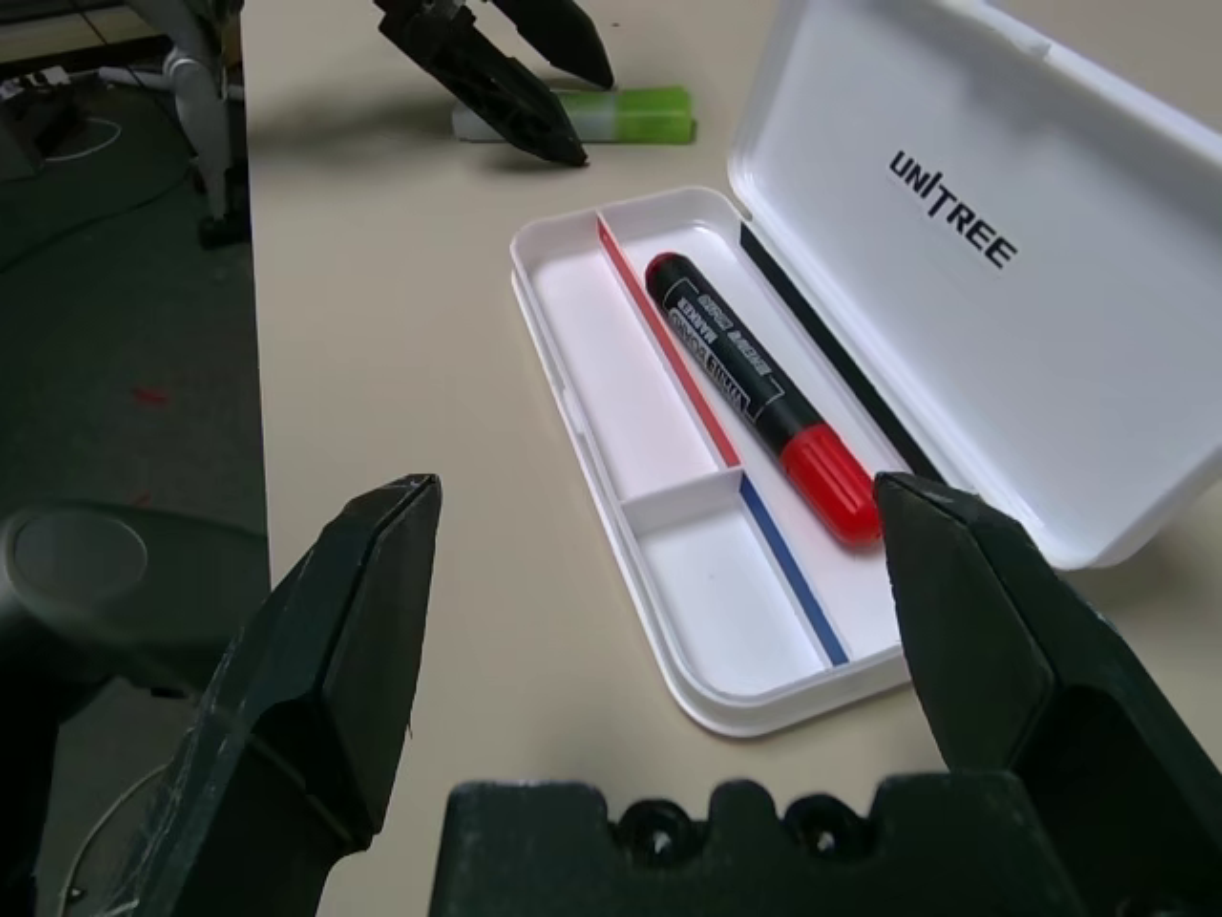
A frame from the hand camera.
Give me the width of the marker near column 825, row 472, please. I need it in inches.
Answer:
I'd say 0.7 inches.
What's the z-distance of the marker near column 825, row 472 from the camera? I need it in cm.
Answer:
Roughly 19.8 centimeters.
